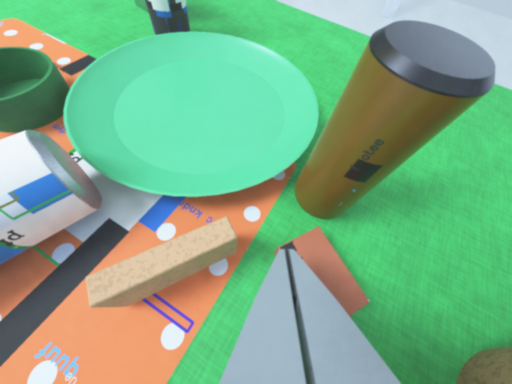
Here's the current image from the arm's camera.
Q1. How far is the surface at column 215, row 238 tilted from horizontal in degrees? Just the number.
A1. 0

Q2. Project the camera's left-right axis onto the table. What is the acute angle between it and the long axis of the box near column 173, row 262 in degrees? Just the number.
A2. 28

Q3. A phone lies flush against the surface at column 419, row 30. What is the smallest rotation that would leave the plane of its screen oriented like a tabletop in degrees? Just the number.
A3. 0

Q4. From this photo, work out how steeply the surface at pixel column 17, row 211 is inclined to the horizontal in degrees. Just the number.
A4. 60

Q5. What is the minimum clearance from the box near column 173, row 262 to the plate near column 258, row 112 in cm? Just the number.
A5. 2.7

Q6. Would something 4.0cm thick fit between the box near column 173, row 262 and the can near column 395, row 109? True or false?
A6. True

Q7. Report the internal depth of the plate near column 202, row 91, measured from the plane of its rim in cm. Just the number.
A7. 1.9

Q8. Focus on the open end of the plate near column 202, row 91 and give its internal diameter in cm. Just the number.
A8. 25.4

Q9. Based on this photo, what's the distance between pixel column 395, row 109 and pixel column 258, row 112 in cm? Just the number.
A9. 17.6

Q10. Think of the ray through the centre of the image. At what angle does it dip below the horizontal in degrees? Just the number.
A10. 60

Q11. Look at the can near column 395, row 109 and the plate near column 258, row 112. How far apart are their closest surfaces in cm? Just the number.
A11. 1.0

